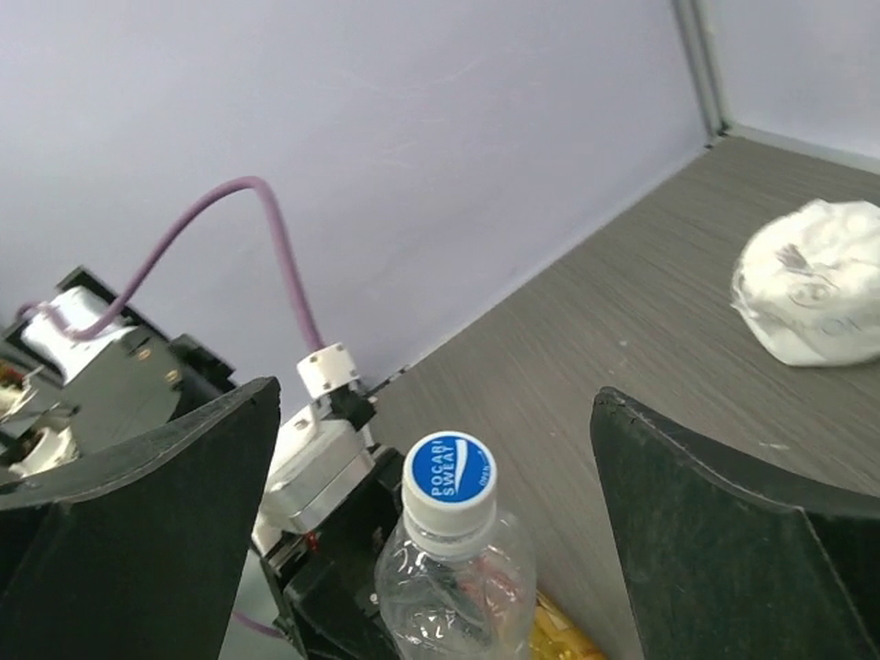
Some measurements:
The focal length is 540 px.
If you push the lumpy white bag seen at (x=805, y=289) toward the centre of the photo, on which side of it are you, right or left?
right
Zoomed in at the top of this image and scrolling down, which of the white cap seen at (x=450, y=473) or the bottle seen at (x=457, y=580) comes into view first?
the white cap
